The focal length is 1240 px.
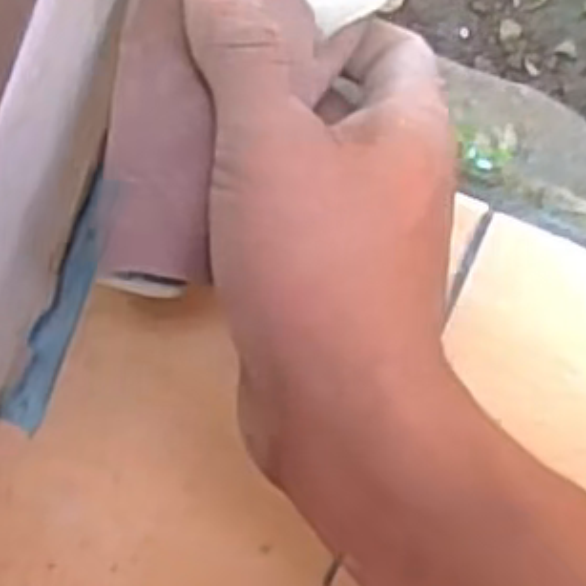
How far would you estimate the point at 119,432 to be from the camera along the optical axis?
1.349 feet

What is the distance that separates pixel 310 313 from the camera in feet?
0.912

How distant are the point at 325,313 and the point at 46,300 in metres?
0.143

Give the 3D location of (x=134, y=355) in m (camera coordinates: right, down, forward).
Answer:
(-0.052, 0.021, 0.408)

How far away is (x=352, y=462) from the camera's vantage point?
277 mm

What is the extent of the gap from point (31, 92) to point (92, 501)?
162mm

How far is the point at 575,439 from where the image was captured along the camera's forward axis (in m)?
0.400

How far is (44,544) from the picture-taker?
1.366ft

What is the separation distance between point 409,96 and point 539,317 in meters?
0.103

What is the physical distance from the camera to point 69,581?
41.7 centimetres

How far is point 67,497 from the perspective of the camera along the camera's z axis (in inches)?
16.29

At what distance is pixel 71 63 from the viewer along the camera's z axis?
0.328 metres

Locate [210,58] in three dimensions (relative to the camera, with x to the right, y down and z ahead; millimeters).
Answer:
(-21, -59, 312)

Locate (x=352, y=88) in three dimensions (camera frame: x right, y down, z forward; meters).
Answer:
(0.017, -0.058, 0.353)

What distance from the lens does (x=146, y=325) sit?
1.332ft
